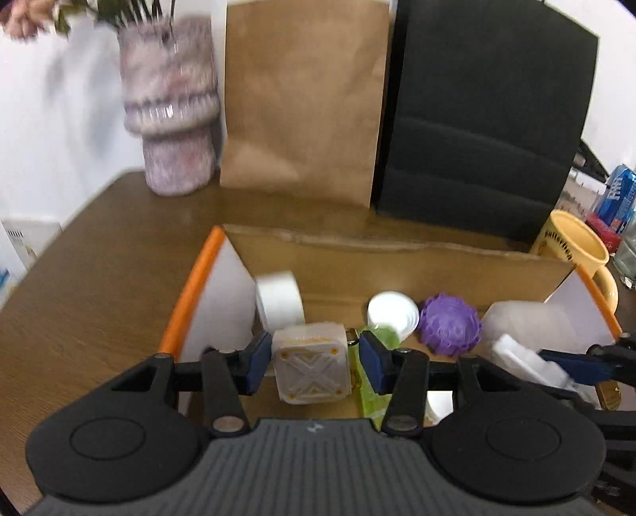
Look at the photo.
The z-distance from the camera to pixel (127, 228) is 12.1 in.
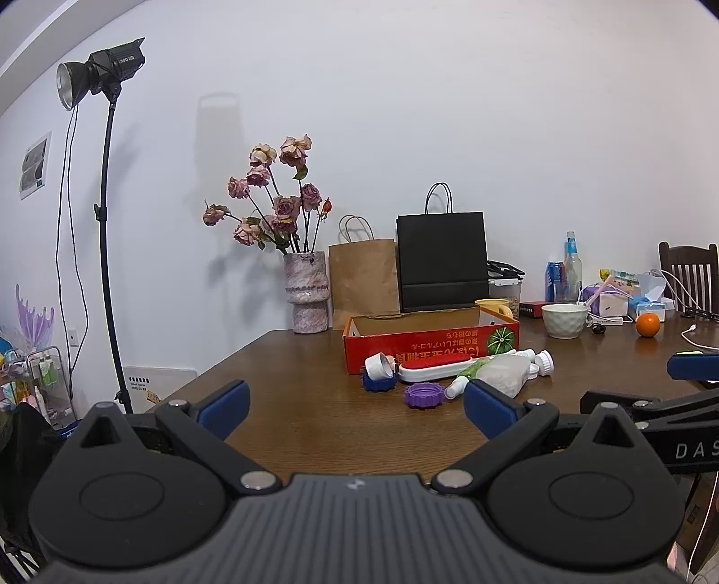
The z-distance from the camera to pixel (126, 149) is 42.9 in.
